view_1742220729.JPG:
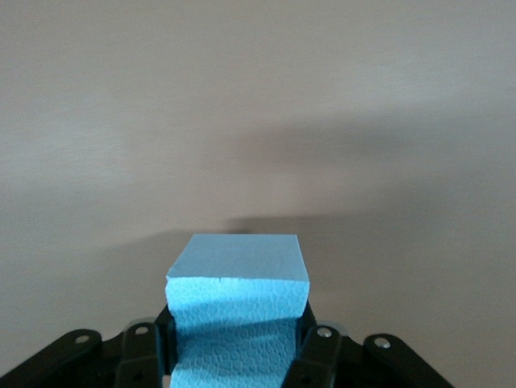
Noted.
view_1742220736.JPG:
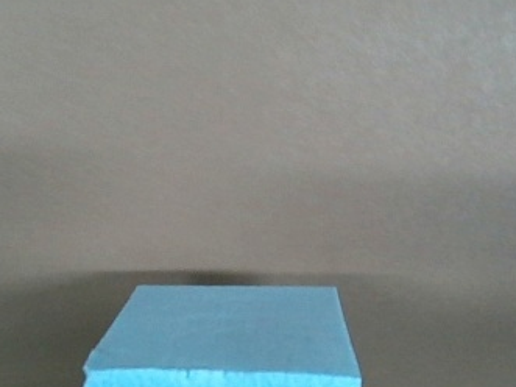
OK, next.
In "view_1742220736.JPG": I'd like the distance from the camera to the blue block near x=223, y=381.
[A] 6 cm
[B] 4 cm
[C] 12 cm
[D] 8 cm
C
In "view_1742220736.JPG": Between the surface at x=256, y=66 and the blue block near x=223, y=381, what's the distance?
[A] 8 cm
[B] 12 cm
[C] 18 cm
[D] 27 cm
B
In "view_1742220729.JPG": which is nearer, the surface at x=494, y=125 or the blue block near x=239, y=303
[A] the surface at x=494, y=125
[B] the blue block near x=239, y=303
B
